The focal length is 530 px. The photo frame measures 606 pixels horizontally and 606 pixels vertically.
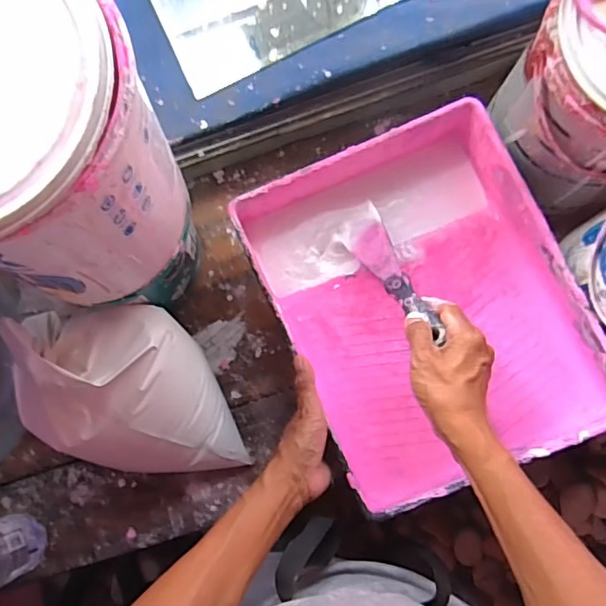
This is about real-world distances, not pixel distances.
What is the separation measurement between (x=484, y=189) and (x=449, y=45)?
157 mm

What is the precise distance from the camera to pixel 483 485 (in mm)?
399

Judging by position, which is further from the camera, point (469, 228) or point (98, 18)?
point (469, 228)

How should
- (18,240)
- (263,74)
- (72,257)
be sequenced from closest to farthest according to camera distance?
(18,240) < (72,257) < (263,74)

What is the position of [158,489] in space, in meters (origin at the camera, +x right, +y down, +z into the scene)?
(-0.168, 0.218, 0.576)

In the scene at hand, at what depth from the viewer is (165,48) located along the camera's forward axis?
65.5 centimetres

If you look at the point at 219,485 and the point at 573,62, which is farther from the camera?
the point at 219,485

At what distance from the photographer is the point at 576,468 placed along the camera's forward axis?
1278mm

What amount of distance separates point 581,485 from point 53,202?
1.35m

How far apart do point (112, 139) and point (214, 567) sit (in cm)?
30.3

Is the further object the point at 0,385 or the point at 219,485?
the point at 219,485

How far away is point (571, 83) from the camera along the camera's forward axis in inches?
18.71

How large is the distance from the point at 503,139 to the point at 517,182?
0.05 metres

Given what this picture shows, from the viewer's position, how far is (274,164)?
66.3cm

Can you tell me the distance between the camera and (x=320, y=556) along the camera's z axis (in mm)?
476

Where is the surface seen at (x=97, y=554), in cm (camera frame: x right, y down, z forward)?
(-23.8, 29.2, 55.9)

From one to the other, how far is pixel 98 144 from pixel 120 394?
0.26 m

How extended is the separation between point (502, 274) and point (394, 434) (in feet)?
0.68

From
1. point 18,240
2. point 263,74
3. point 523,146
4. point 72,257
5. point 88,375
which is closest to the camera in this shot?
point 18,240

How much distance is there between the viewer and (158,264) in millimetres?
451

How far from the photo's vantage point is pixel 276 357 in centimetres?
61.4

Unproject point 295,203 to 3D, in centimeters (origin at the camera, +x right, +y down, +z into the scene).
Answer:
(-1.1, -10.6, 59.6)

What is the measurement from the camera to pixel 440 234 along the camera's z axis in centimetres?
61.1
